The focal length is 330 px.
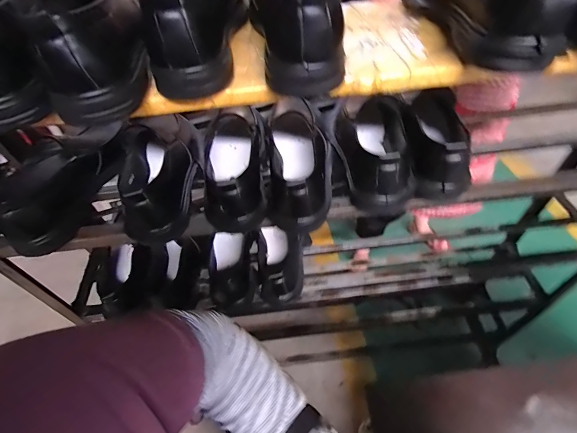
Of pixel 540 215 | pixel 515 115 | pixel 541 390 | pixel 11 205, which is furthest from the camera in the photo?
pixel 540 215

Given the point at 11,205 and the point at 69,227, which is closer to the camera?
the point at 11,205

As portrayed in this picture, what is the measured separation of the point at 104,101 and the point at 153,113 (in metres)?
0.065

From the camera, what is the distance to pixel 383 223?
1.328 meters

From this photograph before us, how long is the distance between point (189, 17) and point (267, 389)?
36.6 cm

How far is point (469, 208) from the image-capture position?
105.6 centimetres

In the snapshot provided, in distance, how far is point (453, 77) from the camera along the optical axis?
14.21 inches

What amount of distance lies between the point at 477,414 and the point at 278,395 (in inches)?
18.00

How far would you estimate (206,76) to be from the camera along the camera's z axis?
334 mm

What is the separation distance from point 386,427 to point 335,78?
0.647m

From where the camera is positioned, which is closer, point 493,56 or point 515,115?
point 493,56

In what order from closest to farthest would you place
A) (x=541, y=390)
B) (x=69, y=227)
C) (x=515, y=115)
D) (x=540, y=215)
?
1. (x=69, y=227)
2. (x=541, y=390)
3. (x=515, y=115)
4. (x=540, y=215)

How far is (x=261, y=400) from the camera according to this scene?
0.325 m

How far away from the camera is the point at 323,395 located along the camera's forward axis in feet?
4.186

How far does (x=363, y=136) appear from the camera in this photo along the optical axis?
0.606 meters

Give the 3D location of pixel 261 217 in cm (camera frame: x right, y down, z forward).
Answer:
(-4.1, 0.1, 50.0)

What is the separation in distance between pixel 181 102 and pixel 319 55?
0.507 ft

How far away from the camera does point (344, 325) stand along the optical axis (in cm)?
92.3

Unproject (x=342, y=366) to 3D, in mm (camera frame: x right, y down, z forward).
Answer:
(216, 602, 1313)

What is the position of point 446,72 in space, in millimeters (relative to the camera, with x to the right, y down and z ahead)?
(172, -156, 356)

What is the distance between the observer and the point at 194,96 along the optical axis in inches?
13.54

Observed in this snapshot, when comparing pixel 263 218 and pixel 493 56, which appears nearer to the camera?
pixel 493 56

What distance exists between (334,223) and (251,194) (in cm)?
92.2
